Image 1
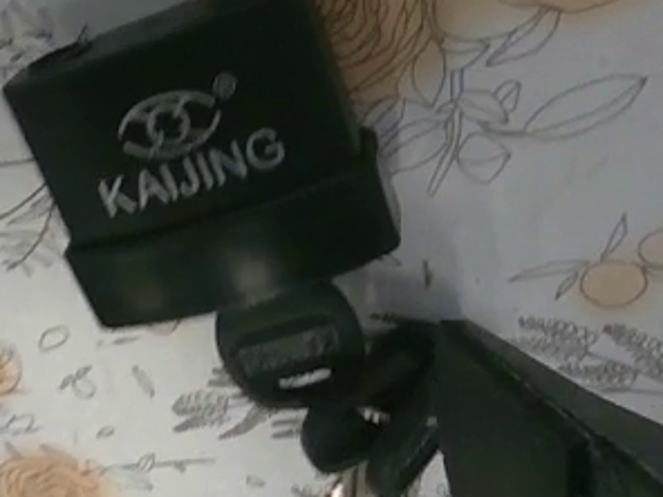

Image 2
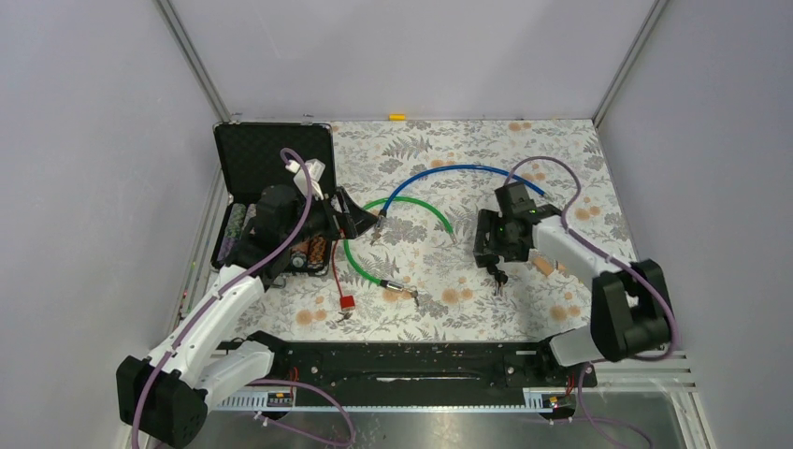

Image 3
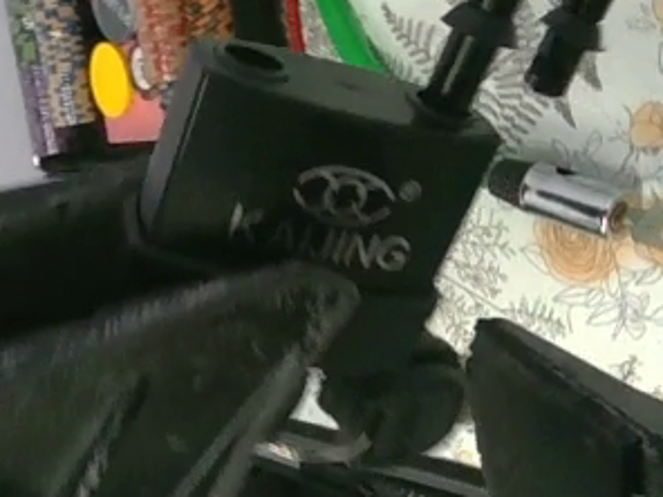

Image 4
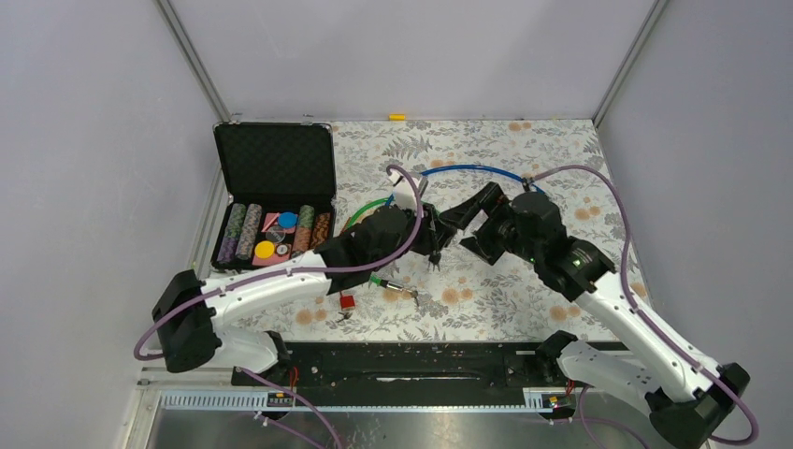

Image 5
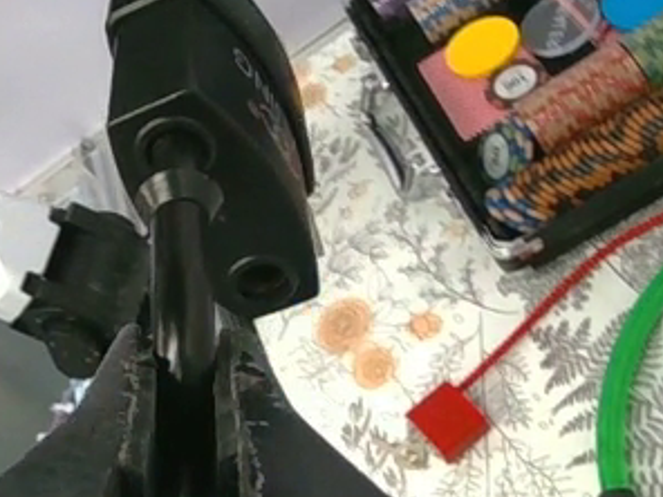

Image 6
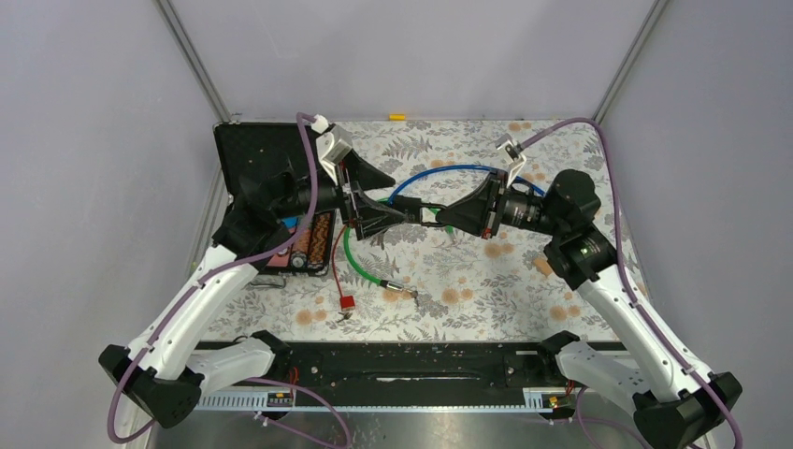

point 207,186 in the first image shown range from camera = 155 mm
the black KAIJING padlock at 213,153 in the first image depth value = 152 mm
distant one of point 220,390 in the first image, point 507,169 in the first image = point 220,390 in the first image
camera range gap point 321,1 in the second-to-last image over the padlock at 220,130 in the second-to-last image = 705 mm
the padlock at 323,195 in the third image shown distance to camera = 154 mm
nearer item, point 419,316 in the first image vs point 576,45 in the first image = point 576,45 in the first image
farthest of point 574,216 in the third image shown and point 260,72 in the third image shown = point 574,216 in the third image shown
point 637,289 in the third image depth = 392 mm
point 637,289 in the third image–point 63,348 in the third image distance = 290 mm
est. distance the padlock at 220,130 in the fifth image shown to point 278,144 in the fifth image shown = 17 mm
